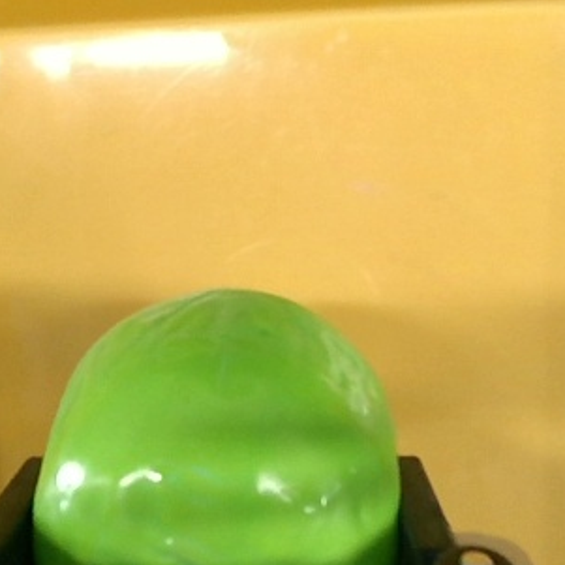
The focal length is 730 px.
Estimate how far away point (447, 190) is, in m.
0.204
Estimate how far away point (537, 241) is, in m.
0.202
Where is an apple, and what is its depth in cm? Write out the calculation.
Pixel: (216, 473)
Edges: (36, 488), (400, 488)
Span in the image = 400 - 36 = 364 px
Actual span ≈ 6.6 cm
Depth = focal length * actual span / span in the image = 730 * 6.6 / 364 = 13.2 cm
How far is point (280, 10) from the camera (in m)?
0.203
